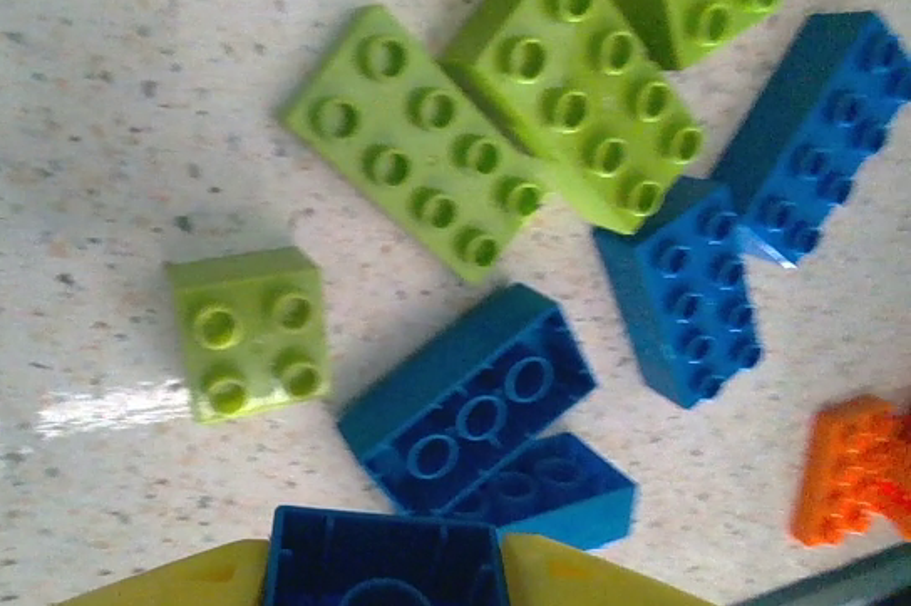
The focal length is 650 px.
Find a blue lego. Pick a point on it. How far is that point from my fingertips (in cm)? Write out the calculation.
Where the fingertips would meet: at (383, 573), depth: about 9.3 cm
Blue lego: at (819, 118), depth: about 17.5 cm
Forward = object depth - fingertip depth = 17.5 - 9.3 = 8.2 cm
Right of the fingertips: about 12.0 cm
Down from the fingertips: about -9.3 cm
Distance = sqrt(forward^2 + right^2 + down^2) = sqrt(8.2^2 + 12.0^2 + (-9.3)^2) = 17.3 cm
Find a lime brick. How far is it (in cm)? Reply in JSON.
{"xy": [548, 51], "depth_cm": 13.6}
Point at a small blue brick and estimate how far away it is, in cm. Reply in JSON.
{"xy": [674, 272], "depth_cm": 17.4}
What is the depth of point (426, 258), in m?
0.170
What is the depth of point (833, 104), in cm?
17.4
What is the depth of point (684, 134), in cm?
16.0
